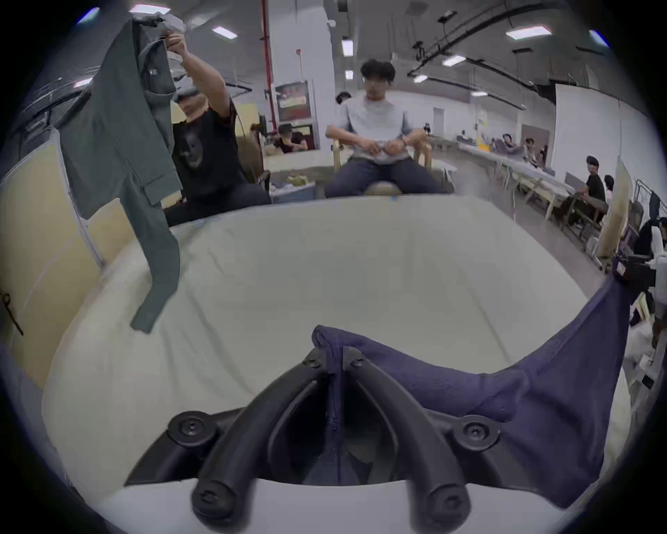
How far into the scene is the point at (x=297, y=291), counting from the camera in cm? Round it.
Approx. 38 cm.

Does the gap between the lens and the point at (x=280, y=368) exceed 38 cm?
No.

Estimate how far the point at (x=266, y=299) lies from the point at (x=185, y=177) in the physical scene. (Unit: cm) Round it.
Approx. 88 cm.

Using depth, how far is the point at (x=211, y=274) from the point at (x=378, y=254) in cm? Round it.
Approx. 42 cm.

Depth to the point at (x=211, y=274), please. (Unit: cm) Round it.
Approx. 44 cm.

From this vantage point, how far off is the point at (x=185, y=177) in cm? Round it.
Approx. 74 cm.

